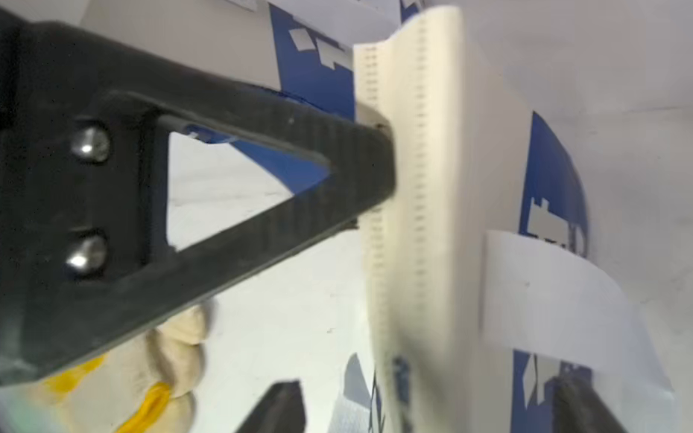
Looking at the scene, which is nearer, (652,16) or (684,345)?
(684,345)

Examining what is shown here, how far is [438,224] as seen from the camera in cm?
11.7

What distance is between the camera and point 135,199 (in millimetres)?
121

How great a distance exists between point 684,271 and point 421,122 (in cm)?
27.6

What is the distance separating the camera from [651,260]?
0.310 m

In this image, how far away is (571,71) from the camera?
0.342 meters

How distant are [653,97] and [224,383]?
371mm

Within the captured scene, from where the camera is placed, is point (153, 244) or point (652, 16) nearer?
point (153, 244)

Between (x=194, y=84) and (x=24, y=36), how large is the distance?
33mm

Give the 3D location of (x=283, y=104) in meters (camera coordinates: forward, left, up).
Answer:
(0.116, 0.014, 0.024)

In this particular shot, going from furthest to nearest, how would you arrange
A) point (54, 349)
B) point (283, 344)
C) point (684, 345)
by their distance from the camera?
point (283, 344), point (684, 345), point (54, 349)

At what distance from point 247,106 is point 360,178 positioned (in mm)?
30

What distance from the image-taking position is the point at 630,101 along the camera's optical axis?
32.3 cm

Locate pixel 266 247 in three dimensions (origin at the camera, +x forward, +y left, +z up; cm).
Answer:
(11.5, 1.6, -0.5)

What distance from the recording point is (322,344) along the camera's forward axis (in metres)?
0.394

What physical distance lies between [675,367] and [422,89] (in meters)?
0.284

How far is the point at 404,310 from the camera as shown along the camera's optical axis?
12.5 centimetres

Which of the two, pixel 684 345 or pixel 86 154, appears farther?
pixel 684 345

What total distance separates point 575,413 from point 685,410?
279 millimetres

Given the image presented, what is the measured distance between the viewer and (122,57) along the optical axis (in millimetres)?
111

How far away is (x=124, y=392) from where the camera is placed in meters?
0.422

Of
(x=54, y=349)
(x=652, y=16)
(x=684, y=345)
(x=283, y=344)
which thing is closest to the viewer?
(x=54, y=349)

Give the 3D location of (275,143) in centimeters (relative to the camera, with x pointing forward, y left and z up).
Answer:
(11.6, 1.5, 1.6)
